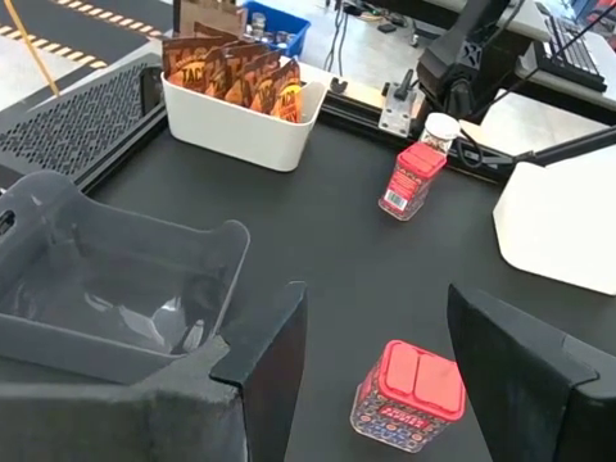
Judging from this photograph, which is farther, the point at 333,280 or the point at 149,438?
the point at 333,280

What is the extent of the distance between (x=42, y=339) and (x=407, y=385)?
25.4 centimetres

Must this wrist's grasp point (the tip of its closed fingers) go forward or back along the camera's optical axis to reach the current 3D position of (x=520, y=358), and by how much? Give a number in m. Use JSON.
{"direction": "back", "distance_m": 0.041}

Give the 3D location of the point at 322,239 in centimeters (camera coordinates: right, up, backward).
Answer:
(1.9, -1.0, -49.8)

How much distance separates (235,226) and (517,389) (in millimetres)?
319

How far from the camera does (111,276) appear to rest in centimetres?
40.5

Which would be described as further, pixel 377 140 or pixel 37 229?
pixel 377 140

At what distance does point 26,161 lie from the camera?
0.868m

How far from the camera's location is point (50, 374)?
1.099ft

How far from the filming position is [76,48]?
7.569 ft

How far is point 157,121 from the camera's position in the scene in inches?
22.20

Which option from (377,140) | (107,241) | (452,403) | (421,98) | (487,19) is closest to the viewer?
(452,403)

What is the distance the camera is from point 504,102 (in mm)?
1011

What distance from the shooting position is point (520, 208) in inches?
21.14

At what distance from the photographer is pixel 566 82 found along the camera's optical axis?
2.914ft

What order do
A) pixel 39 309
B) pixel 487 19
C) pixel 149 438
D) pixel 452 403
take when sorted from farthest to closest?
1. pixel 487 19
2. pixel 39 309
3. pixel 452 403
4. pixel 149 438

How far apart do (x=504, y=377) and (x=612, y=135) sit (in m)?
0.676

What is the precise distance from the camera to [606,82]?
93.5cm

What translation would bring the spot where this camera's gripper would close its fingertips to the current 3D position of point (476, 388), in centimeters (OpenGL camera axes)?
(1.8, -1.3, 2.3)

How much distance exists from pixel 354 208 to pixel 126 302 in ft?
0.961

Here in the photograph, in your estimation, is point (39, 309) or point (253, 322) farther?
point (39, 309)

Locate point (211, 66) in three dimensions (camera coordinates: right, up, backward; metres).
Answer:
(-0.117, 0.201, -0.517)

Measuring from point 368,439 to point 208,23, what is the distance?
7.675 ft

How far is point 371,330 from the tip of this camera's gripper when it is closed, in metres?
0.326

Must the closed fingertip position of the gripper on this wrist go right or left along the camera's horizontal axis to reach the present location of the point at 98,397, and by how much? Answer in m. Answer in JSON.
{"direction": "left", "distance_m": 0.036}

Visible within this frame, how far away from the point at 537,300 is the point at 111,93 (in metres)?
1.072

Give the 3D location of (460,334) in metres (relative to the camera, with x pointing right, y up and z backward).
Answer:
(0.036, -0.024, -0.094)
